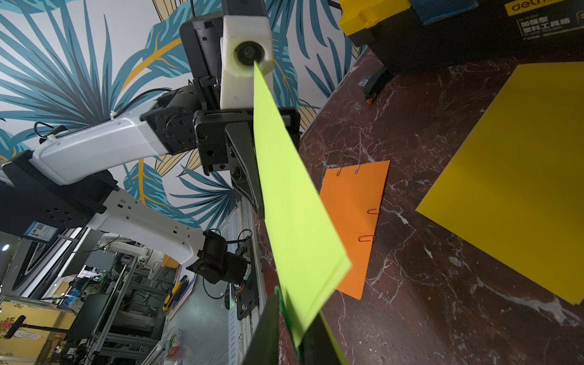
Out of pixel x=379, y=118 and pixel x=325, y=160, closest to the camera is pixel x=379, y=118.
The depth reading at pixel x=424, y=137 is 0.342 metres.
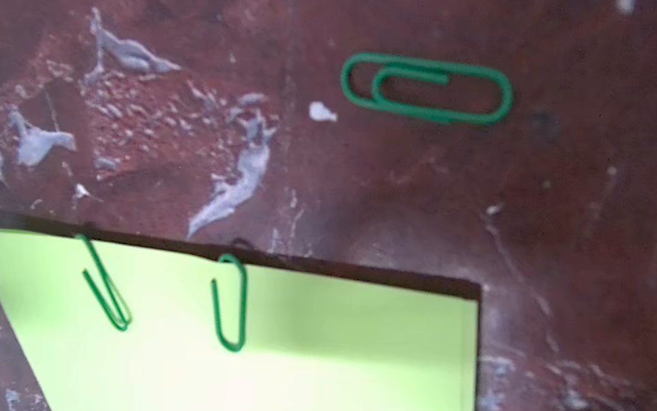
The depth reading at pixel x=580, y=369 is 0.080 metres.
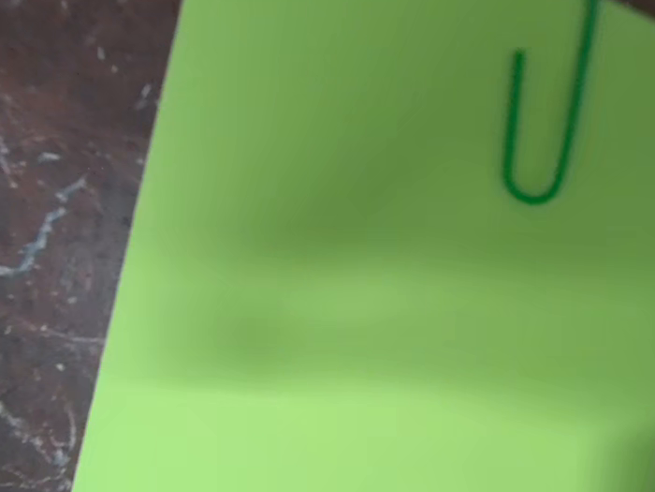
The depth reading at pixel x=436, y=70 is 0.088 metres.
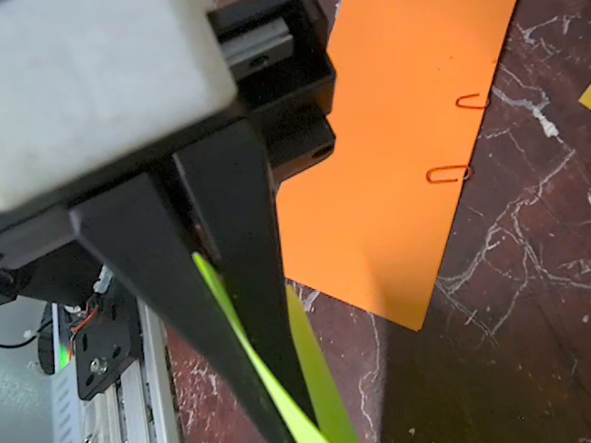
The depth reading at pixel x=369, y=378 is 0.340 metres.
